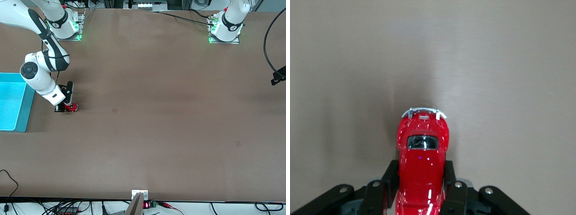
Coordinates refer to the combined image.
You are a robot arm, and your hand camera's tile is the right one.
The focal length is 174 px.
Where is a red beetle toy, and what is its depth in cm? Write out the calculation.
Location: (422, 165)
Endpoints: (398, 161), (444, 162)
Size in pixels = sqrt((444 - 398)^2 + (162 - 161)^2) = 46 px
Actual size ≈ 3.6 cm
Depth = focal length * actual size / size in pixels = 174 * 3.6 / 46 = 13.6 cm
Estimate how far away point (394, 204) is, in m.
0.177
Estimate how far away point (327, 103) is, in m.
0.169
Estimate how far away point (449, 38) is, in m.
0.175
